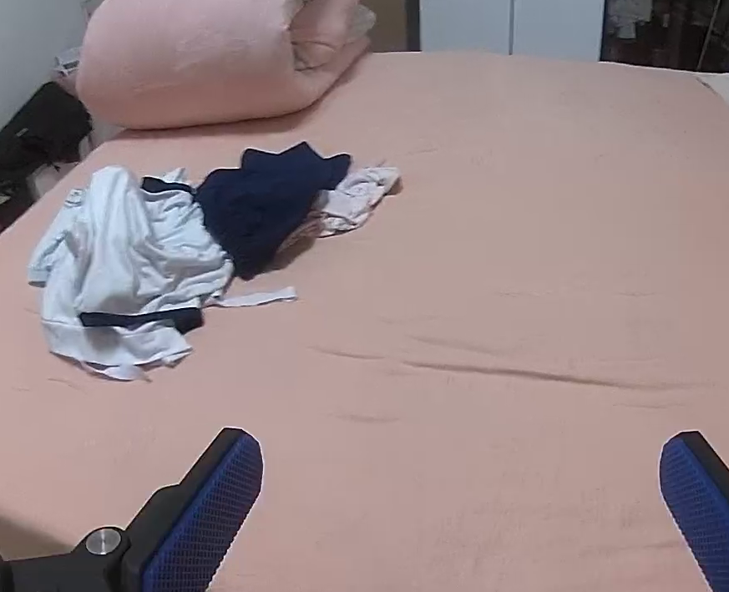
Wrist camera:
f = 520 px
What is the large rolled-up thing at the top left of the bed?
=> A pink duvet or quilt
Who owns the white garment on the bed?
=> Can't tell from the photo
Is it more than 50 inches from the camera to the pink sheet at (508, 235)?
=> no
How far is it from the pink sheet at (508, 235) over to point (605, 531)? [inches]
=> 15.8
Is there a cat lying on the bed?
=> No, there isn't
